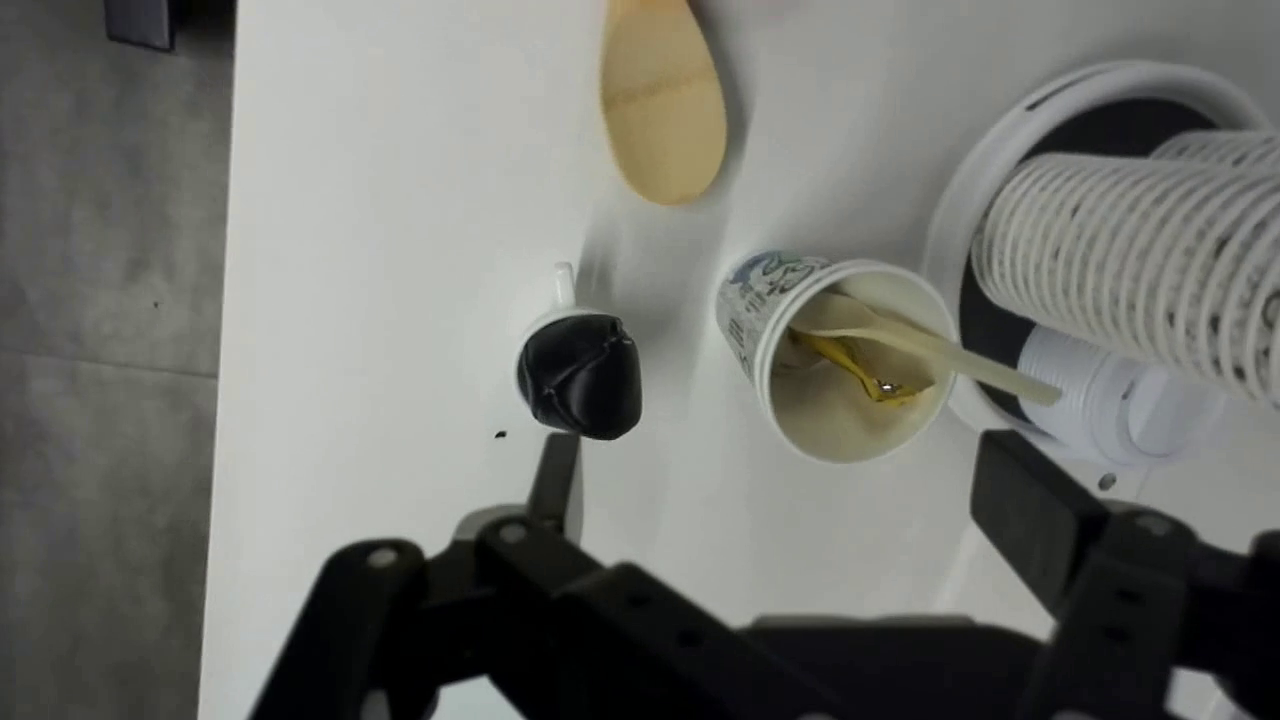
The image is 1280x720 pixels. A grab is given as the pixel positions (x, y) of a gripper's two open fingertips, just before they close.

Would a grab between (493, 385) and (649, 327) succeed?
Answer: Yes

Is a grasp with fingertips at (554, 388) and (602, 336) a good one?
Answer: No

